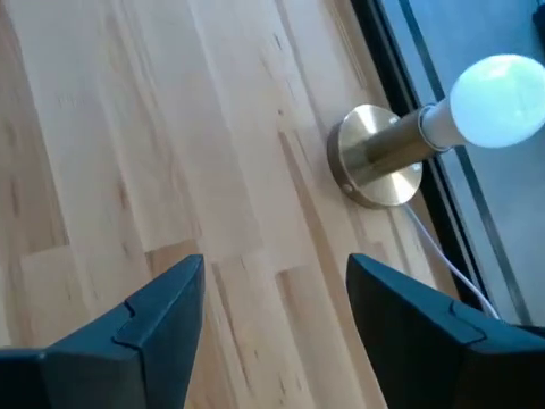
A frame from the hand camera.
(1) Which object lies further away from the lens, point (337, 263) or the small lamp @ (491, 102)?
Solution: Point (337, 263), it's more distant.
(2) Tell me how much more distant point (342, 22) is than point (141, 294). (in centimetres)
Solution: My estimate is 31.0 cm.
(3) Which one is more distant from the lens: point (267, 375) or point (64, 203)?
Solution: Point (267, 375) is further.
